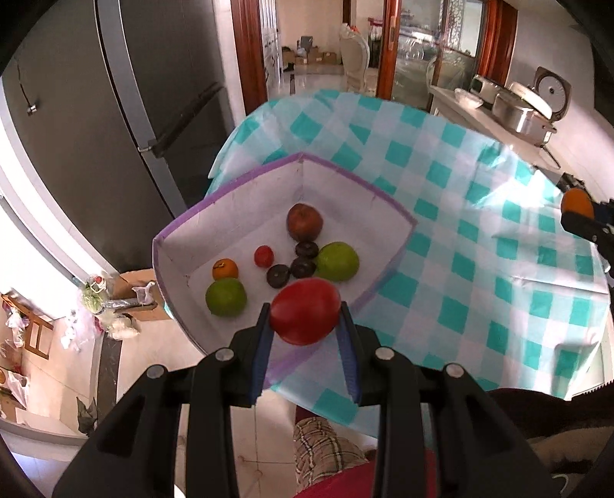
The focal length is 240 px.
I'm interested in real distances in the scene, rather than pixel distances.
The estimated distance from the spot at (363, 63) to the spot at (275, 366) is 237 cm.
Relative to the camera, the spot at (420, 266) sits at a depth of 39 cm.
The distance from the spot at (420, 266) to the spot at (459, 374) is 37 cm.
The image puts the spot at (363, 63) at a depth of 159 cm.
